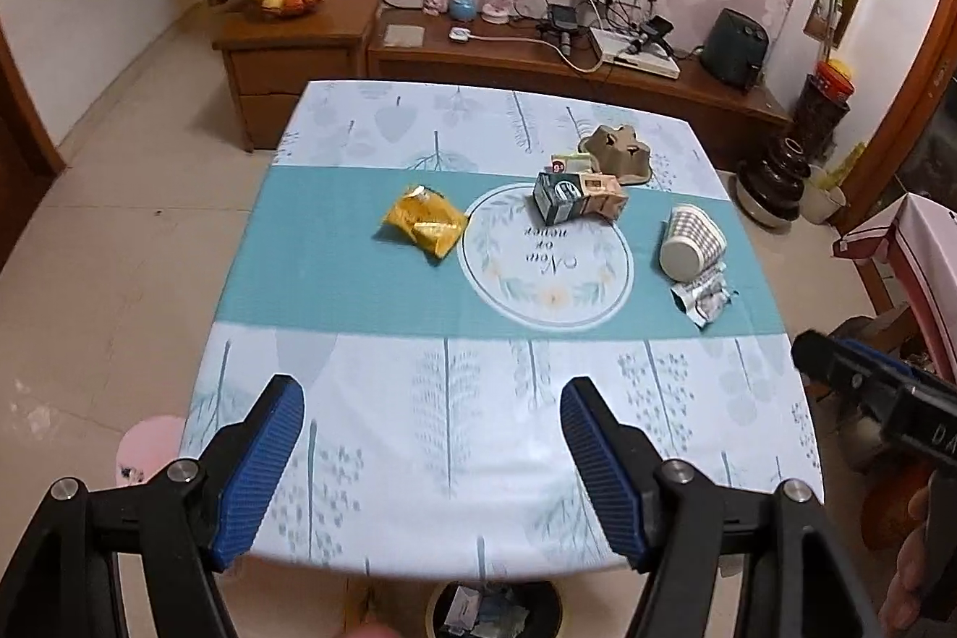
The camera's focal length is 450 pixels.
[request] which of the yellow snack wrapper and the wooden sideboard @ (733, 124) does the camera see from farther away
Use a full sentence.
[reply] When the yellow snack wrapper and the wooden sideboard @ (733, 124) are compared by camera distance, the farther is the wooden sideboard.
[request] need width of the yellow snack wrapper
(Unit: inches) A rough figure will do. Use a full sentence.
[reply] Side to side, the width of the yellow snack wrapper is about 3 inches.
